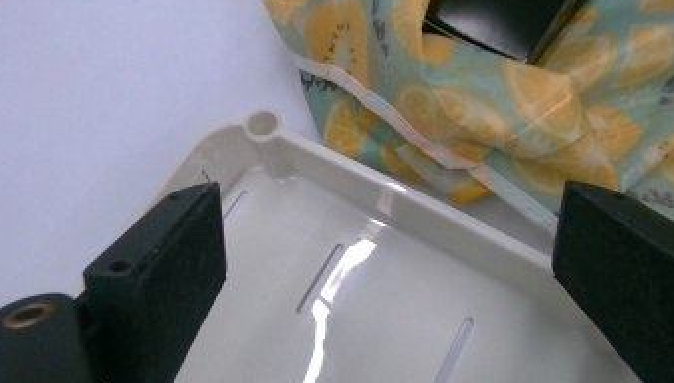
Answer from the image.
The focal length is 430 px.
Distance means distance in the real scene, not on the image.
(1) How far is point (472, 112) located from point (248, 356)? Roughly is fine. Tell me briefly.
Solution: 13 cm
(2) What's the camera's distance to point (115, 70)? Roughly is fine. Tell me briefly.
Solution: Around 26 cm.
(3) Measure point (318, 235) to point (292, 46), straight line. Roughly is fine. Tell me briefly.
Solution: Best guess: 9 cm.
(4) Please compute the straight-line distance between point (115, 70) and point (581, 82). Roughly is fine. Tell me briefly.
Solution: About 25 cm.
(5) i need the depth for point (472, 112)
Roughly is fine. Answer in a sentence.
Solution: It's 14 cm away.
